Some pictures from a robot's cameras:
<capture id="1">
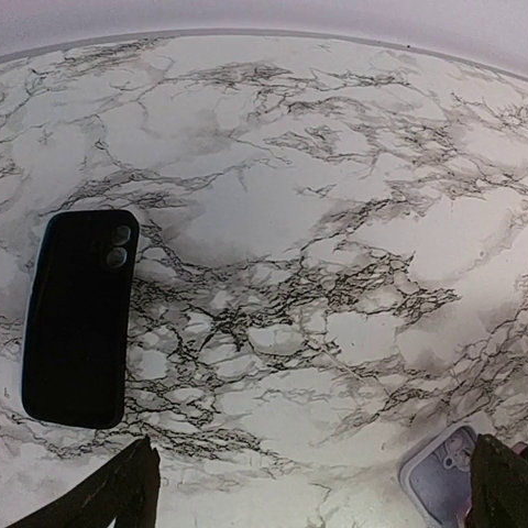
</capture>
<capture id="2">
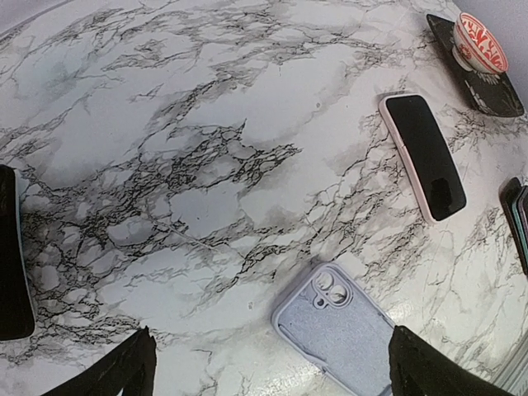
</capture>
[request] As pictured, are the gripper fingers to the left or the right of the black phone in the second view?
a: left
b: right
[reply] a
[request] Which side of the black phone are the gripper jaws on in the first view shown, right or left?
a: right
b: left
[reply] a
